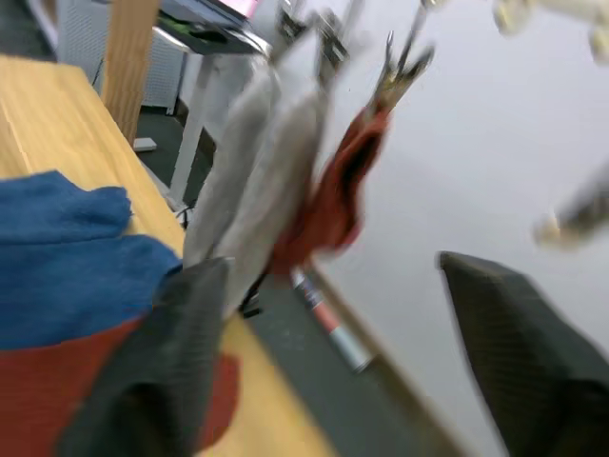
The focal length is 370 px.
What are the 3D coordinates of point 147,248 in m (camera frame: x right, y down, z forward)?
(-0.131, 0.018, 0.308)

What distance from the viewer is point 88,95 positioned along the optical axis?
48.0cm

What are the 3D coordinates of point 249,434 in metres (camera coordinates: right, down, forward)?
(-0.036, 0.136, 0.242)

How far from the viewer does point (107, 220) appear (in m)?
0.308

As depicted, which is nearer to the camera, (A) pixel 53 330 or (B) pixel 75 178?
(A) pixel 53 330

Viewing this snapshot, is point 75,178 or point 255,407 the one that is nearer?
point 255,407

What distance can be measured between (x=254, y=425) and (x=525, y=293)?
0.225 metres

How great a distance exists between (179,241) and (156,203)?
54 mm

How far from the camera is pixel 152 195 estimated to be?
1.218ft

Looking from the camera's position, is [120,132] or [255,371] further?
[120,132]

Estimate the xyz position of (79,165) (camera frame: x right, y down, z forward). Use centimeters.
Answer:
(-22.8, -6.2, 37.3)

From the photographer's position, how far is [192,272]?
0.297ft

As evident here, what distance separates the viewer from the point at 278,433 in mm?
250

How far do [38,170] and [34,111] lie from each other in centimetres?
11.4

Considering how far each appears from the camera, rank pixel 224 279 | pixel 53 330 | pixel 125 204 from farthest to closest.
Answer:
pixel 125 204 → pixel 53 330 → pixel 224 279

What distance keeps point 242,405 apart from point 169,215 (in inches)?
7.47

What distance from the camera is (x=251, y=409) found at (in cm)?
25.5

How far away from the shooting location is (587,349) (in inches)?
2.51

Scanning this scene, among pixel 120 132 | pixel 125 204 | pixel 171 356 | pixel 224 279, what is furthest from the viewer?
pixel 120 132

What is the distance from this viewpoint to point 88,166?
0.377m

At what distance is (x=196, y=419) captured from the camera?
0.240 feet

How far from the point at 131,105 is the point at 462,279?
519mm

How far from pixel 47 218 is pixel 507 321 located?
32.5cm
